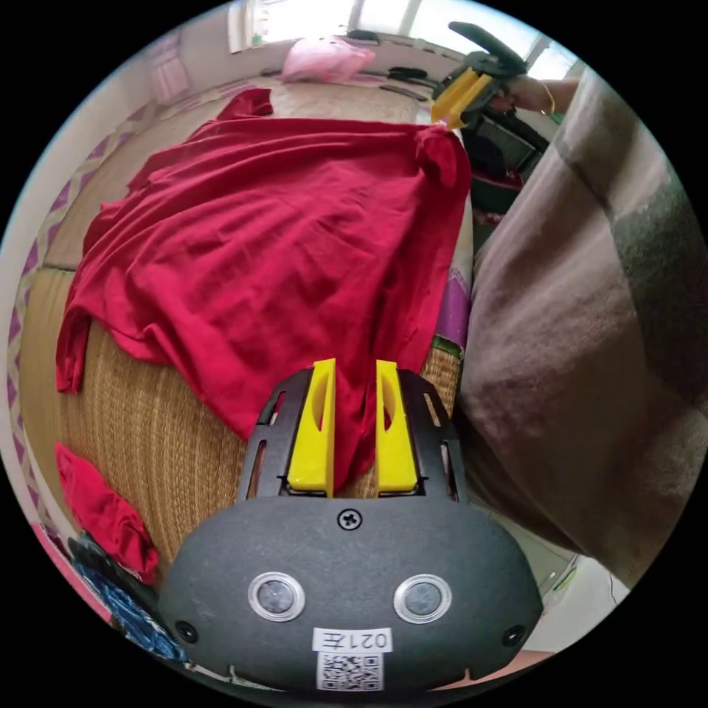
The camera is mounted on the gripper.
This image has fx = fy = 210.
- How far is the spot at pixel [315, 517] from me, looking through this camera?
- 0.046 meters
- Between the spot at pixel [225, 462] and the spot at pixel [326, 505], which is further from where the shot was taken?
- The spot at pixel [225, 462]
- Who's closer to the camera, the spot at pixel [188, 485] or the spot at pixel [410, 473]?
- The spot at pixel [410, 473]
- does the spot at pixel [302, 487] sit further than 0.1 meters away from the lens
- No
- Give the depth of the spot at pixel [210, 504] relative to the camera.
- 0.182 meters
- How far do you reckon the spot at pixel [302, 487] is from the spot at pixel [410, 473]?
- 0.038 meters
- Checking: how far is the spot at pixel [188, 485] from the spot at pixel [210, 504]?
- 0.037 meters
